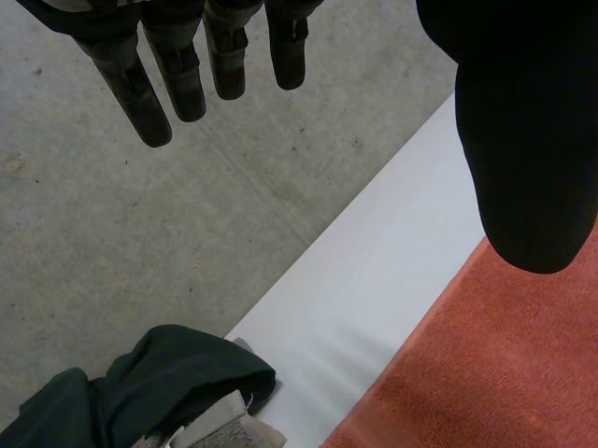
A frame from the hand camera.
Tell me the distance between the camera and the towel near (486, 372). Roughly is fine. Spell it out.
two hundred forty-four millimetres

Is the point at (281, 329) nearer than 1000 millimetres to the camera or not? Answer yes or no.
yes

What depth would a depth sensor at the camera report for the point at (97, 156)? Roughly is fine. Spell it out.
five hundred sixty millimetres

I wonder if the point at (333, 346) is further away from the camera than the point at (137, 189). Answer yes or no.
no

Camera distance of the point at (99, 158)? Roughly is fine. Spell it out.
five hundred sixty-one millimetres

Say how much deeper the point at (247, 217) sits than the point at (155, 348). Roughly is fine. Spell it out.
two hundred fifty-one millimetres

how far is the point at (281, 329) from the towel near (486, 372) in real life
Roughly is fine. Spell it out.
two hundred ninety-seven millimetres

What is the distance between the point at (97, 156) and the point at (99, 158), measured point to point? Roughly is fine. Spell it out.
four millimetres

